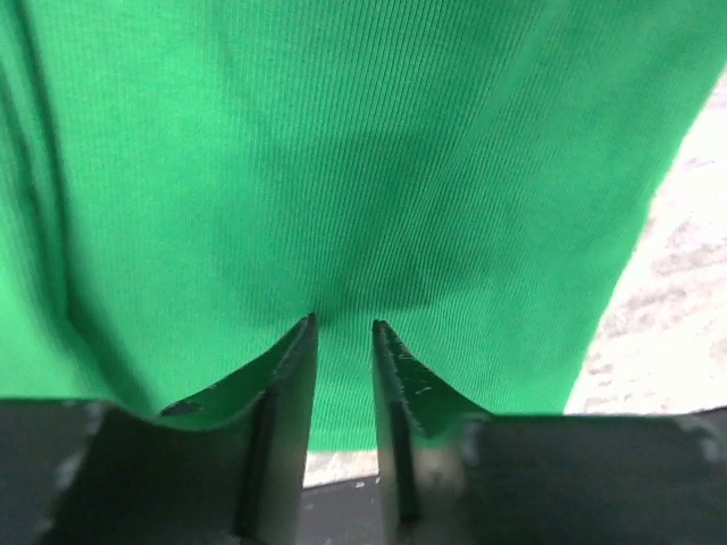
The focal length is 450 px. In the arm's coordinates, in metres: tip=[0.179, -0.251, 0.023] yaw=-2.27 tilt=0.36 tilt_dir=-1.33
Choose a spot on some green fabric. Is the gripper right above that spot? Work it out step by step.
Green fabric: pixel (231, 169)
Going straight down, the gripper lands at: (337, 304)
Error right in the image ≈ -0.029 m
Error up in the image ≈ 0.053 m
Image right, in the arm's axes = (cos(yaw), sin(yaw)) = (cos(-2.27), sin(-2.27)) = (-0.644, -0.765)
Image up, in the arm's axes = (-sin(yaw), cos(yaw)) = (0.765, -0.644)
Move = error right · image right + error up · image up = -0.029 · (-0.644, -0.765) + 0.053 · (0.765, -0.644) = (0.059, -0.012) m
Goal = tip + move = (0.179, -0.251) + (0.059, -0.012) = (0.238, -0.263) m
Length of the move = √(0.059² + (-0.012)²) = 0.060 m
Lined up (within 0.02 m)? 0.060 ≥ 0.02, so no
